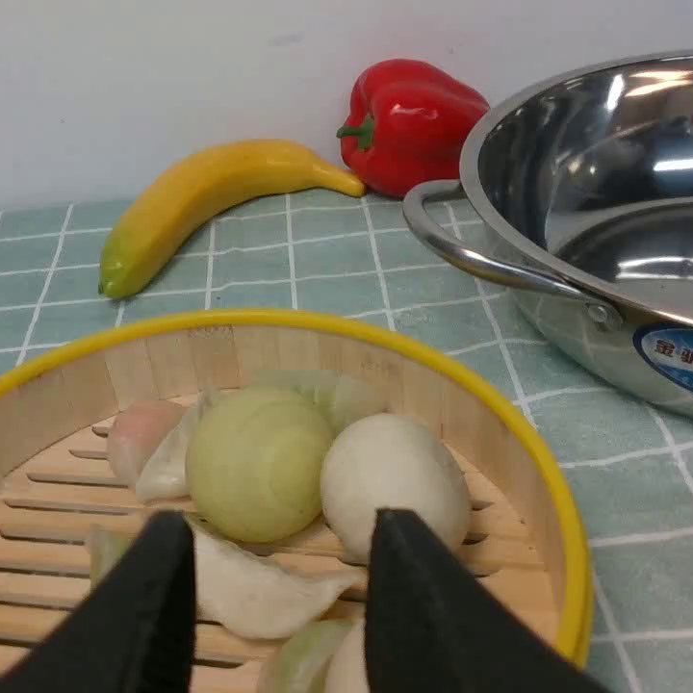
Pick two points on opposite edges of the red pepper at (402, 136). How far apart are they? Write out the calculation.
Actual span ≈ 7.6 cm
Endpoints: (379, 190), (434, 66)
Apparent span = √((434 - 379)² + (190 - 66)²) = 136 px
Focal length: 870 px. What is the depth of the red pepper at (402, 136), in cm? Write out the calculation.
Depth = focal length × actual span / apparent span = 870 × 7.6 / 136 = 48.6 cm
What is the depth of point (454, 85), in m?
0.500
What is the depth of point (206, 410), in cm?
31.2
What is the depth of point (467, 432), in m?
0.307
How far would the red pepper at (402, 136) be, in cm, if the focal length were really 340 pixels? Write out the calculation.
Depth = focal length × actual span / apparent span = 340 × 7.6 / 136 = 19.0 cm
